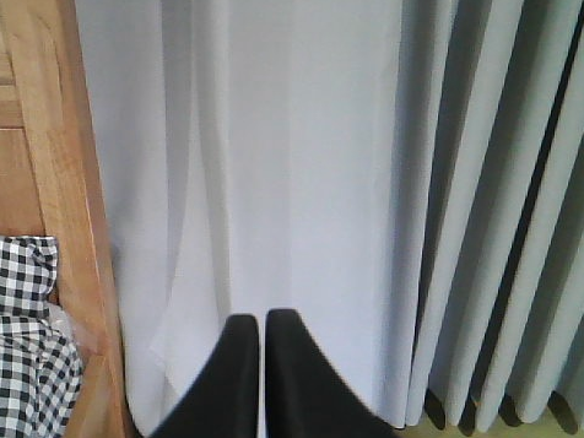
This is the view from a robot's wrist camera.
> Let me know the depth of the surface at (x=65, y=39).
The camera is 0.650 meters from the surface at (x=65, y=39).
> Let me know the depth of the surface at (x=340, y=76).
The camera is 0.787 meters from the surface at (x=340, y=76).
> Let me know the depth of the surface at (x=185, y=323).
The camera is 0.916 meters from the surface at (x=185, y=323).
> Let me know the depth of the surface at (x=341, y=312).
The camera is 0.927 meters from the surface at (x=341, y=312).
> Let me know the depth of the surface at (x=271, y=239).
The camera is 0.867 meters from the surface at (x=271, y=239).
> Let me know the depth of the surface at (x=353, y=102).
The camera is 0.800 meters from the surface at (x=353, y=102).
